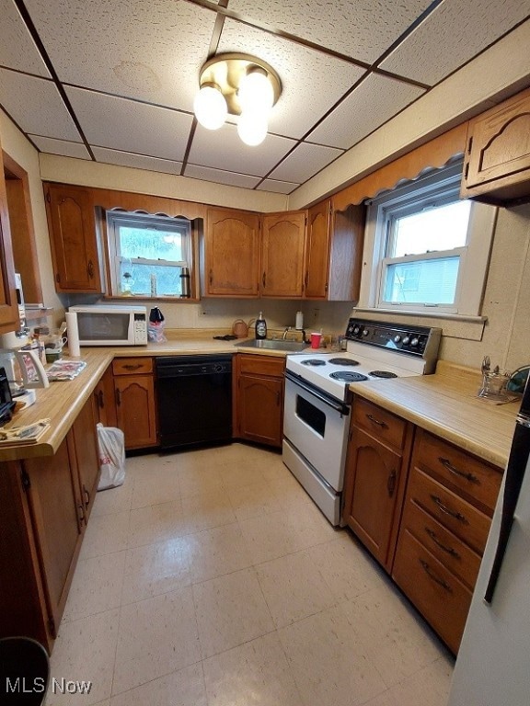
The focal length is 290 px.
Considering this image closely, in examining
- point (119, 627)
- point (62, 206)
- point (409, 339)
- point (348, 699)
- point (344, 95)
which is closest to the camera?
point (348, 699)

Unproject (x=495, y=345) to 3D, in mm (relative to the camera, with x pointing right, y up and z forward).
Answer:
(1152, 39, 1426)

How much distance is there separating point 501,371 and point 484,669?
1.15m

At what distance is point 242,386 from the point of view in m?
2.48

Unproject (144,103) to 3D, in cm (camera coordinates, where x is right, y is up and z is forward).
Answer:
(-63, 130, 148)

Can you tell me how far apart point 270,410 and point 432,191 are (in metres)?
1.92

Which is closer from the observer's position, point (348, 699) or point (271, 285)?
point (348, 699)

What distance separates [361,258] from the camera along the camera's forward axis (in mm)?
2348

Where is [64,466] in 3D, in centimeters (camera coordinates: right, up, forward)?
(-88, -50, 126)

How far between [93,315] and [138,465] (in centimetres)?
124

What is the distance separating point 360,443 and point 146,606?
1207 millimetres

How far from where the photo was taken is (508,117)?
1039 mm

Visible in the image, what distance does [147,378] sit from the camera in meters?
2.23

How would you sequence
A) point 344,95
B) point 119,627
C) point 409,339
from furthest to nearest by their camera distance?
point 409,339, point 344,95, point 119,627

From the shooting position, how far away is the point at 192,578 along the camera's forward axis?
1.36 metres

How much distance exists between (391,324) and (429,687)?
1706 millimetres

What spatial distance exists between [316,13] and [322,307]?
6.78ft

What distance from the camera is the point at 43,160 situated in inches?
82.6

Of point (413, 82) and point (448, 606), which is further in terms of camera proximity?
point (413, 82)

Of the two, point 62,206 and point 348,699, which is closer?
point 348,699

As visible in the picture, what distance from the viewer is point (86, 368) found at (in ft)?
5.69

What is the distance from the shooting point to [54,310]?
2.25m

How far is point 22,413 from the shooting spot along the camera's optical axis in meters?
1.10
